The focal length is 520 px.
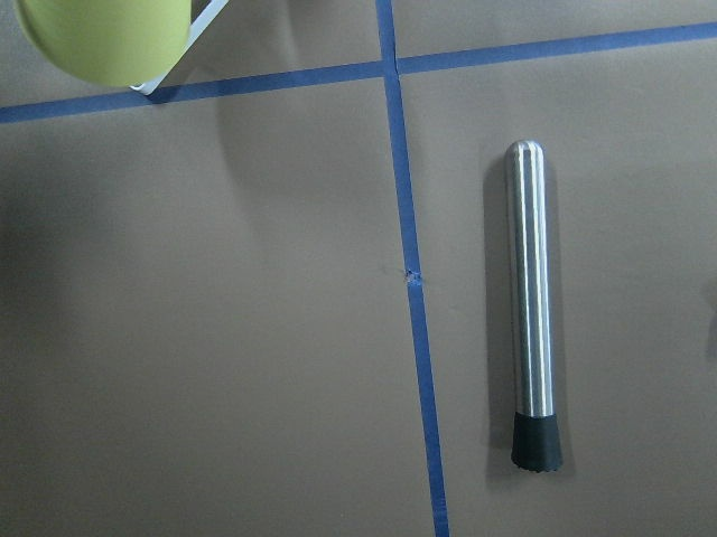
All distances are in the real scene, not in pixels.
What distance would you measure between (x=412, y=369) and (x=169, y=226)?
7.28 inches

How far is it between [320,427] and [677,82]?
323 millimetres

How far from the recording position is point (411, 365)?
0.348 m

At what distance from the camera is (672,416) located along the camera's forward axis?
0.354m

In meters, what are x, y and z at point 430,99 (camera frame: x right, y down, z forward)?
(0.045, -0.110, 0.331)

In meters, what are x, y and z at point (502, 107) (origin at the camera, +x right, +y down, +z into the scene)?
(0.091, -0.104, 0.332)

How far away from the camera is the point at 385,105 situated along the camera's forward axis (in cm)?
33.1

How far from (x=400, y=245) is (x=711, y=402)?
0.239 metres

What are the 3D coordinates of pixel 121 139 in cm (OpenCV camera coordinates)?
(-15.1, -8.4, 33.1)

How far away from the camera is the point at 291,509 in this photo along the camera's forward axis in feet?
1.173

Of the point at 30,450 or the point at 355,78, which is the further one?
the point at 30,450

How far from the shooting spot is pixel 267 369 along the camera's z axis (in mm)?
347

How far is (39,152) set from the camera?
331 millimetres

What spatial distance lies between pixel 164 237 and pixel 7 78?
13.8 cm

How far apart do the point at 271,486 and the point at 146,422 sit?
3.74 inches

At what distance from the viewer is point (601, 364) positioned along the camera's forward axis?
350 millimetres

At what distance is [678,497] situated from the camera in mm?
360

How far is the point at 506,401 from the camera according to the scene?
1.154 feet

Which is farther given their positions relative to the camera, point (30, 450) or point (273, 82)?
point (30, 450)

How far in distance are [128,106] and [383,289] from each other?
200mm
